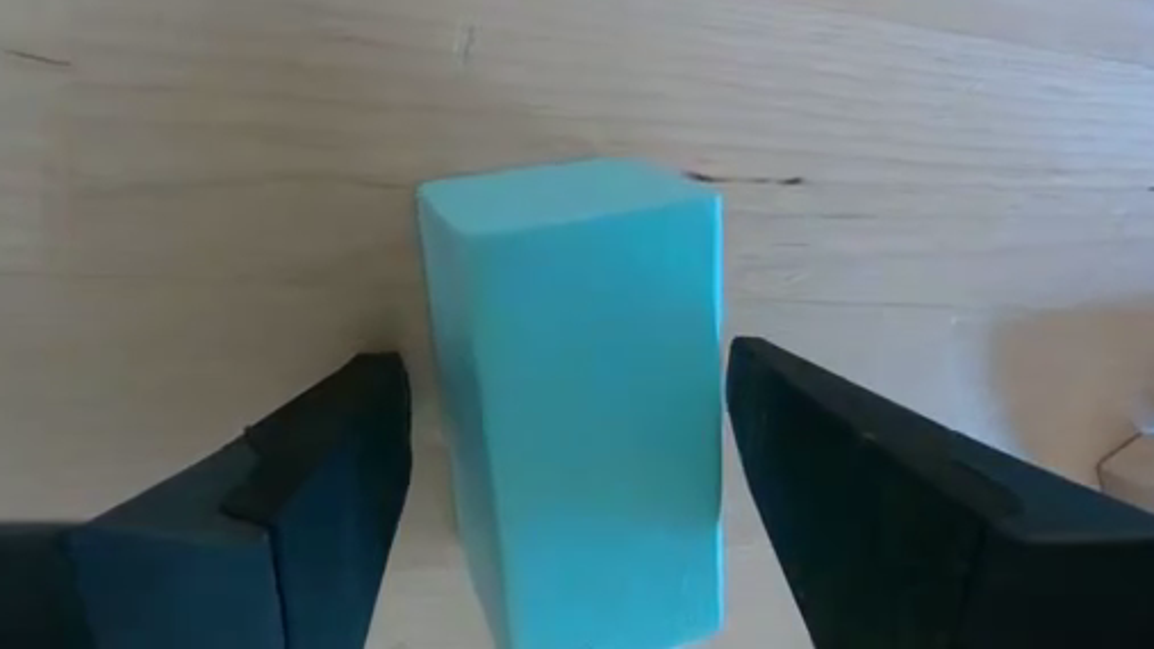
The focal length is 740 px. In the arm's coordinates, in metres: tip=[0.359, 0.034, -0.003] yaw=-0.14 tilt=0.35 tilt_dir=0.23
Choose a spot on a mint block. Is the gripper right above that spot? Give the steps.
Mint block: pixel (577, 376)
Going straight down, the gripper lands at: (557, 376)
Gap right in the picture ≈ -0.007 m (measured in the arm's xy plane; from this camera angle, the point appears right of the landing spot)
Gap up in the picture ≈ 0.010 m
Picture right, in the arm's axes = (cos(yaw), sin(yaw)) = (cos(-0.14), sin(-0.14)) = (0.990, -0.140)
Picture up, in the arm's axes = (-sin(yaw), cos(yaw)) = (0.140, 0.990)
Move = gap right × picture right + gap up × picture up = -0.007 × (0.990, -0.140) + 0.010 × (0.140, 0.990) = (-0.006, 0.011) m
Target = tip + move = (0.359, 0.034) + (-0.006, 0.011) = (0.353, 0.045) m
Distance to move = √((-0.006)² + 0.011²) = 0.013 m
Lined up (within 0.02 m)? 0.013 < 0.02, so yes
